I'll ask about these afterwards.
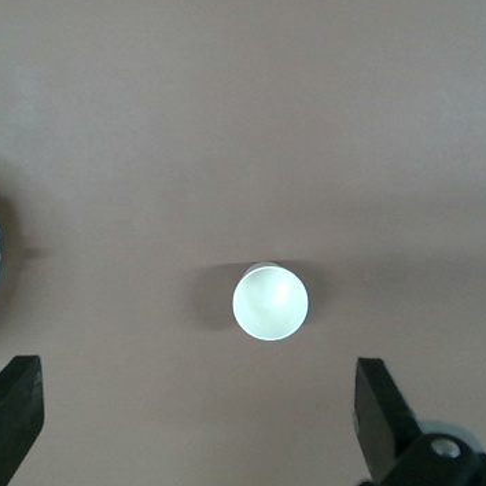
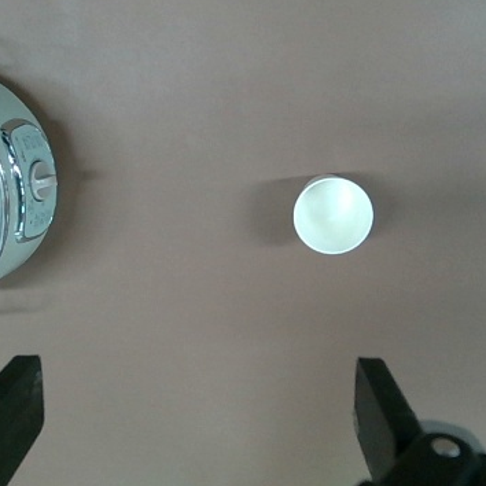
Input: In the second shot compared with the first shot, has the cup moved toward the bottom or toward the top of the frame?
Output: Toward the top
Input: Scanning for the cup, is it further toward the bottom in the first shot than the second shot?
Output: Yes
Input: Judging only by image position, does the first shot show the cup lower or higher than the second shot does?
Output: Lower
